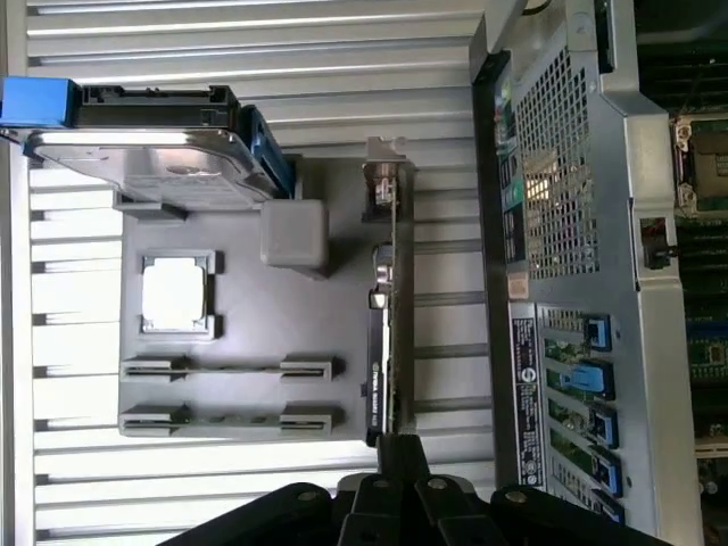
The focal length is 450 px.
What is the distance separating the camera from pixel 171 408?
12.59 inches

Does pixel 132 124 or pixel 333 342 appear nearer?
pixel 132 124

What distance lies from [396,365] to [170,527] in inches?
8.36

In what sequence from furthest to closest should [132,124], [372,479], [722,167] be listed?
[722,167]
[132,124]
[372,479]

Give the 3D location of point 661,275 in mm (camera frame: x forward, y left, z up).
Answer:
(168, -113, 1)

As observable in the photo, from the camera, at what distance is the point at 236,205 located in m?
0.307

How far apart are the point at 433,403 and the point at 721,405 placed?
0.663 ft

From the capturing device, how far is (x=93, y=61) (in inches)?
13.79

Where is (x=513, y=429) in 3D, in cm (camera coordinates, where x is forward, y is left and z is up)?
(31.7, -10.7, -10.8)

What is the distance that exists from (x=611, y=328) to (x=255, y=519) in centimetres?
16.3

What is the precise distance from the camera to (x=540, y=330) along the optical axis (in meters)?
0.314

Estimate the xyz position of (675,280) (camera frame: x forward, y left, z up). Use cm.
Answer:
(16.8, -11.8, -0.1)

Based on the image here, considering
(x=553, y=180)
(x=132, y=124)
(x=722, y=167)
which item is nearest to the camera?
(x=132, y=124)

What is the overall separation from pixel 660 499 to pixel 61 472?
0.383 m

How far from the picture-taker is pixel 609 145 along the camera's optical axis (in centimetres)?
18.2

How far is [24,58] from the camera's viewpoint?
34.8 centimetres

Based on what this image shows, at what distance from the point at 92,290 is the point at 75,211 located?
64mm

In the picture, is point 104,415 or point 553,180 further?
point 104,415

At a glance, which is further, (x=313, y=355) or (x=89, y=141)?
(x=313, y=355)

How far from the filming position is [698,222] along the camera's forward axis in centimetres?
31.9

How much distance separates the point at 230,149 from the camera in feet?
0.661

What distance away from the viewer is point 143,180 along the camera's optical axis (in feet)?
0.805

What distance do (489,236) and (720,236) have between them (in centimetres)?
16.6
